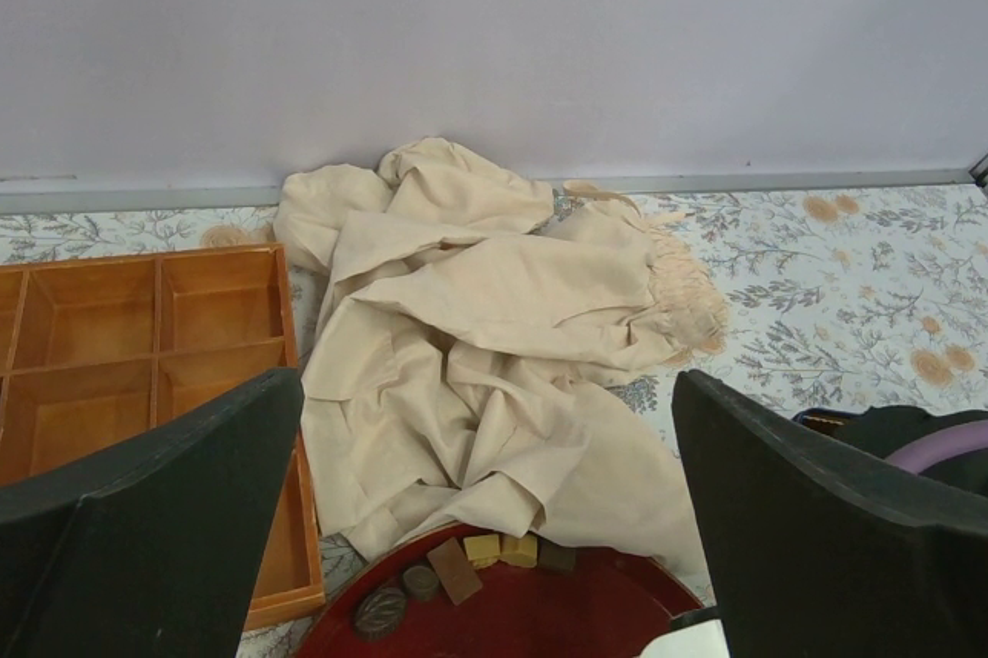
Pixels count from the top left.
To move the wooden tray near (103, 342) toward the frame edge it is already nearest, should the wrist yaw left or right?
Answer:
right
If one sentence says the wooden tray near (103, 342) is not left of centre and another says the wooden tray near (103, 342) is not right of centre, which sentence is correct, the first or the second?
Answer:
the second
